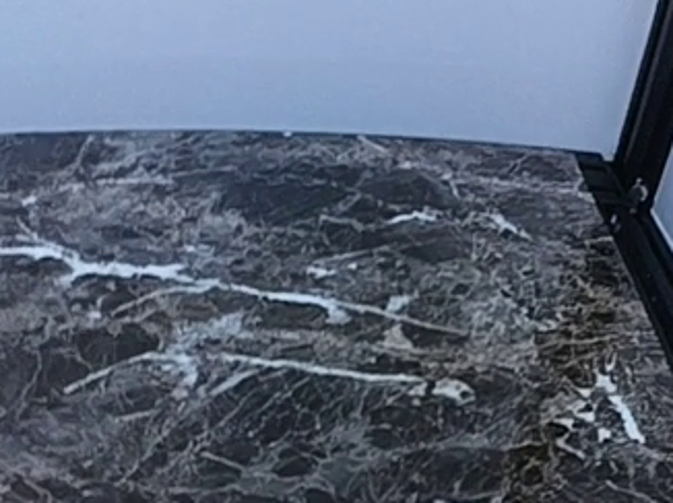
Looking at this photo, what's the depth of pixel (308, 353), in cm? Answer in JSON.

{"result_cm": 30}

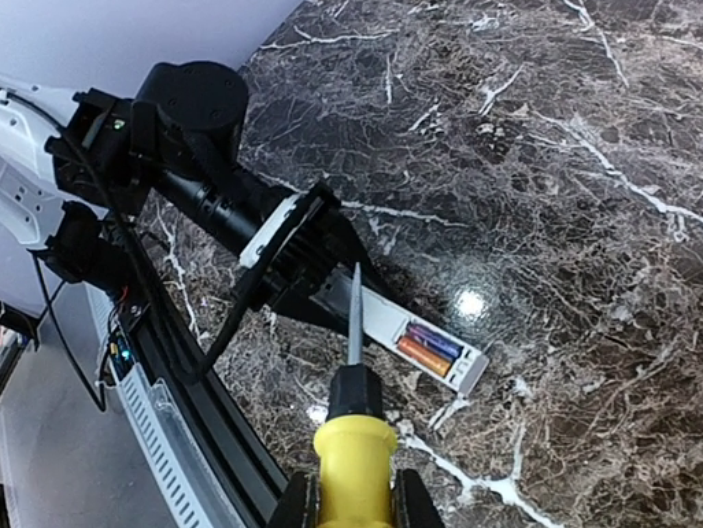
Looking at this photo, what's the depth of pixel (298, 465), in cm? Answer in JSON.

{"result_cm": 34}

